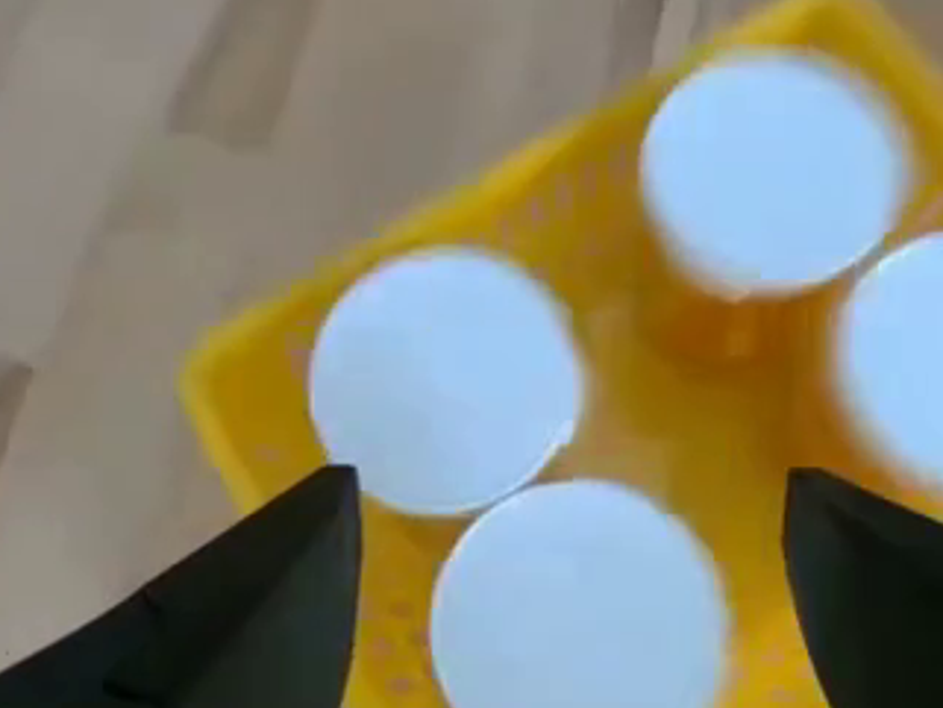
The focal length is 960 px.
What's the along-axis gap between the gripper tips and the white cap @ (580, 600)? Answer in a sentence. Measured along the approach axis, the fingertips are short of the white cap @ (580, 600) by 2.4 cm.
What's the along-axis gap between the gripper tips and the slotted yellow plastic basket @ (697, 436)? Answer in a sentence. Measured along the approach axis, the fingertips are short of the slotted yellow plastic basket by 9.8 cm.
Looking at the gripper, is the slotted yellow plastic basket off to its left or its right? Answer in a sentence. With respect to the fingers, the slotted yellow plastic basket is located on the right.
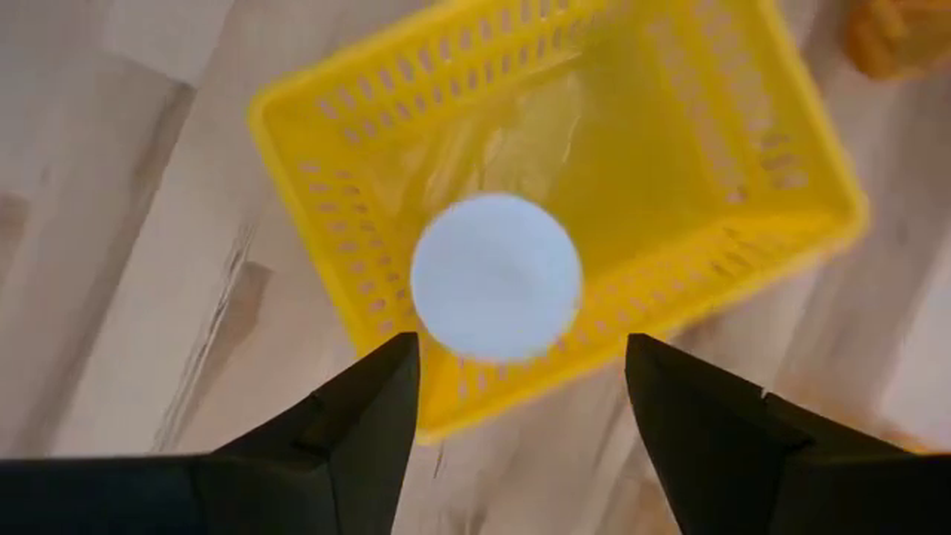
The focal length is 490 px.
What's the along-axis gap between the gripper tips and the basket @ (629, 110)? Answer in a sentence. Measured along the approach axis, the fingertips are short of the basket by 10.7 cm.
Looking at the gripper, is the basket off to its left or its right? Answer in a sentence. With respect to the fingers, the basket is located on the right.
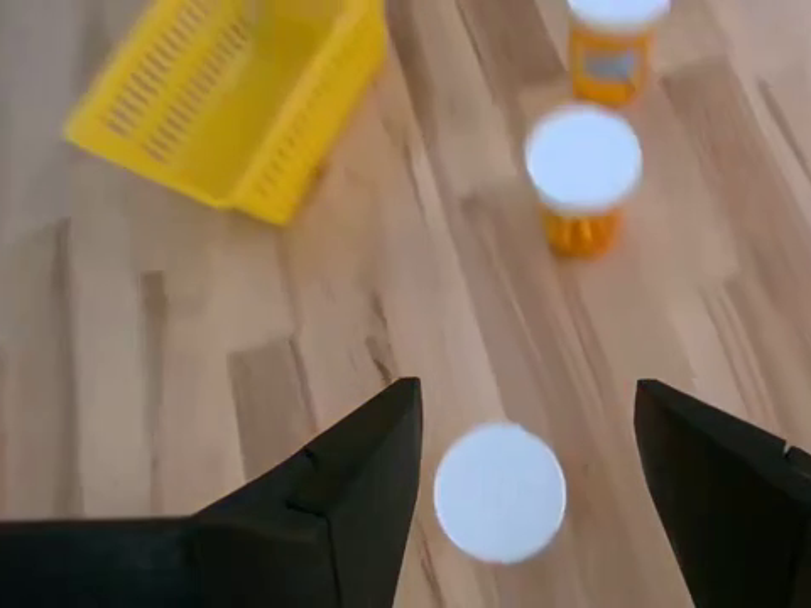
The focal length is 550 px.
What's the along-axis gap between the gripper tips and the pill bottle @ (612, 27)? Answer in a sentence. Measured along the approach axis, the fingertips are short of the pill bottle @ (612, 27) by 16.3 cm.
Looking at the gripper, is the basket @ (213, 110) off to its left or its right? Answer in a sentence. With respect to the fingers, the basket is located on the left.
